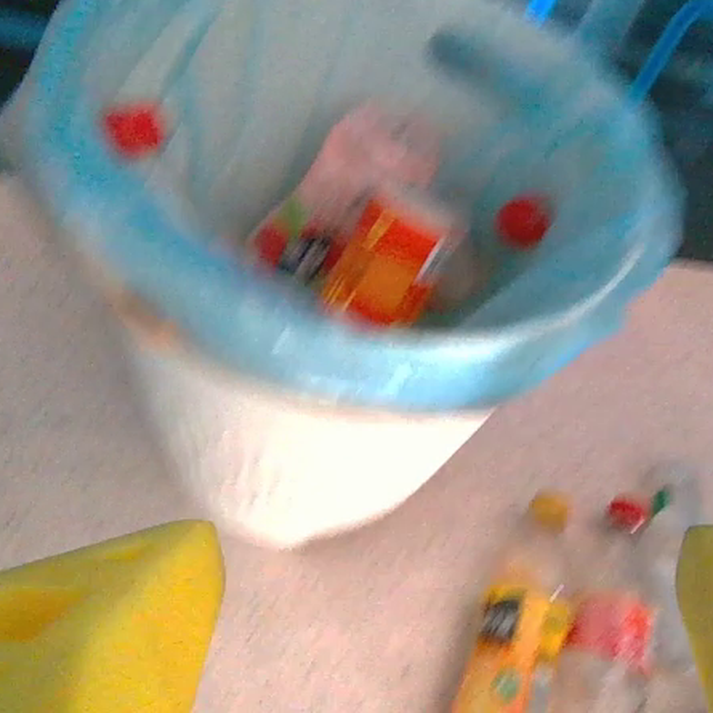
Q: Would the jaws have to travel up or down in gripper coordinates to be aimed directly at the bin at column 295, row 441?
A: down
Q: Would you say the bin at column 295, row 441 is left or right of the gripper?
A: left
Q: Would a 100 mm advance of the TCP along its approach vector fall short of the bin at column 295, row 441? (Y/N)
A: Y
